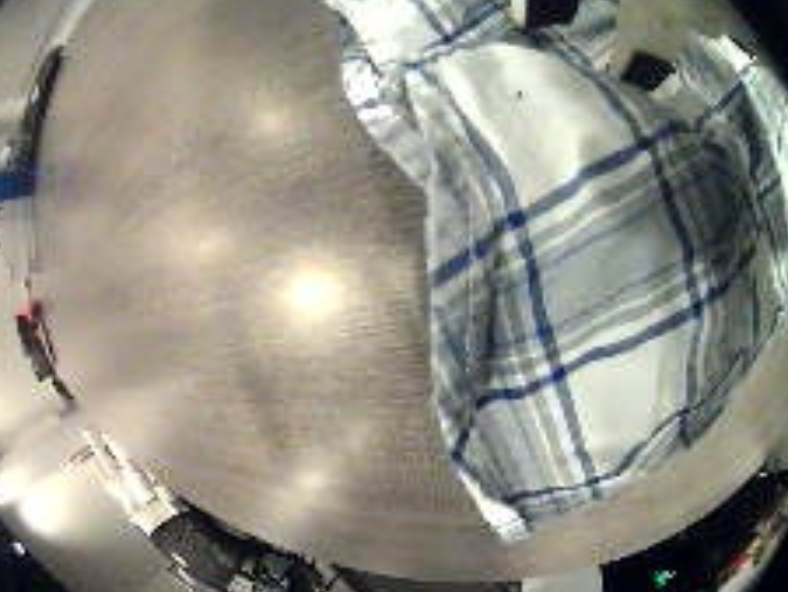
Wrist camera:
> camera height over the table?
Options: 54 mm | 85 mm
85 mm
